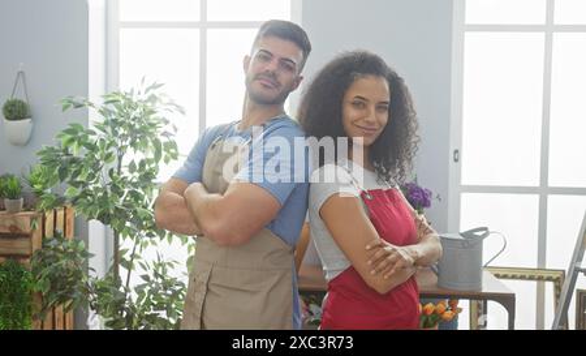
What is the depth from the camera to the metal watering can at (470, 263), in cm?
165.0
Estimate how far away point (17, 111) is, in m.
2.443
